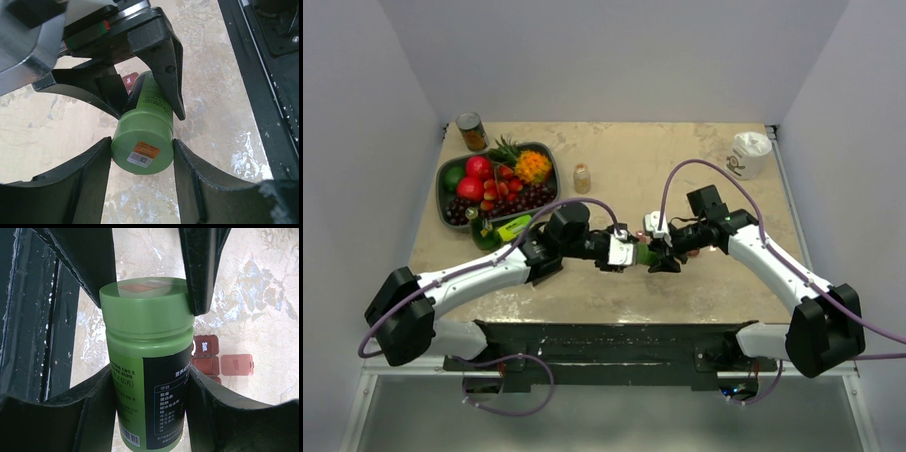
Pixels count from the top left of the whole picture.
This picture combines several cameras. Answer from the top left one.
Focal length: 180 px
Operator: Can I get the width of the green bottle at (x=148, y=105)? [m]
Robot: approximately 0.045m
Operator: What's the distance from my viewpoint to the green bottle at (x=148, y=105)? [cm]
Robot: approximately 15.1cm
